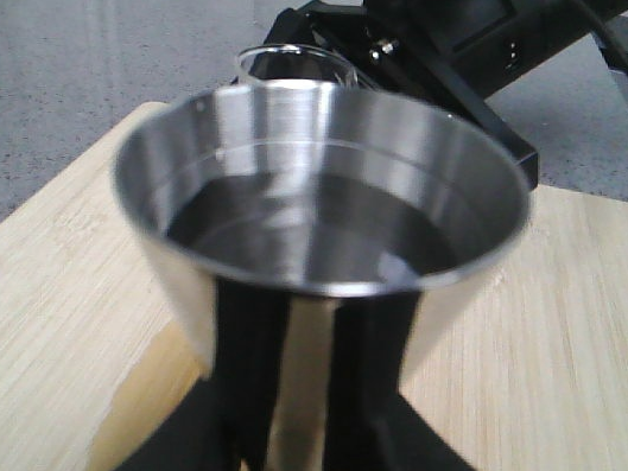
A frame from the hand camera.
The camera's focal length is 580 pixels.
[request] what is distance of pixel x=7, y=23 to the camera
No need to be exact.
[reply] Somewhere near 0.44 metres.
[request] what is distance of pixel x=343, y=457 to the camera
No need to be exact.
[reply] Somewhere near 0.09 metres.
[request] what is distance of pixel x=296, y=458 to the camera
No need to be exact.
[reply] Somewhere near 0.08 metres.
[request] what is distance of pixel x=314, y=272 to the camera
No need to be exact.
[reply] Somewhere near 0.10 metres.
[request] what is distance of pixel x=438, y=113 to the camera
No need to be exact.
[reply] Somewhere near 0.08 metres.
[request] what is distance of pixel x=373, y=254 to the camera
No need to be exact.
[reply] Somewhere near 0.09 metres.
